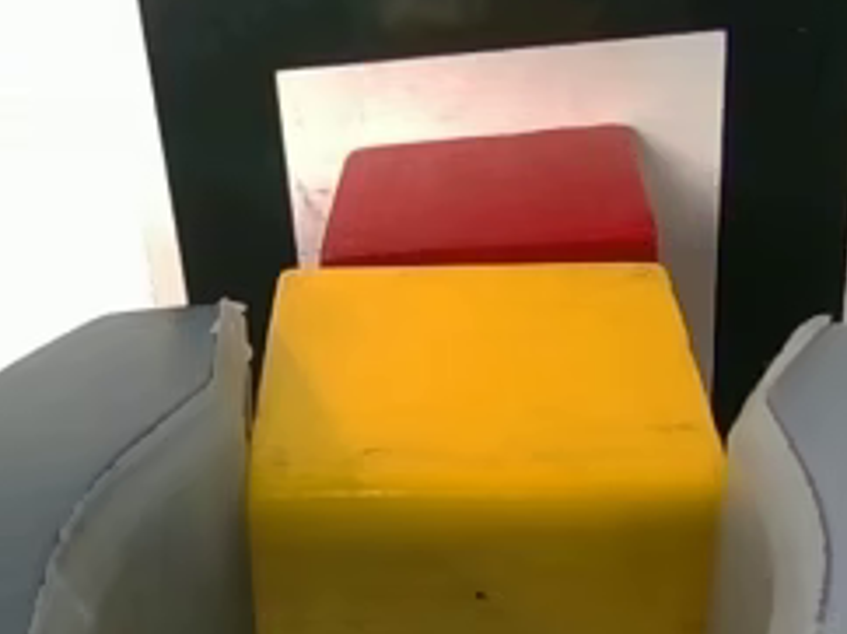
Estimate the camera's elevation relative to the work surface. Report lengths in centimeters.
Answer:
19.2 centimeters.
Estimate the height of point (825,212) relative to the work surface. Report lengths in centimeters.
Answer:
0.0 centimeters.
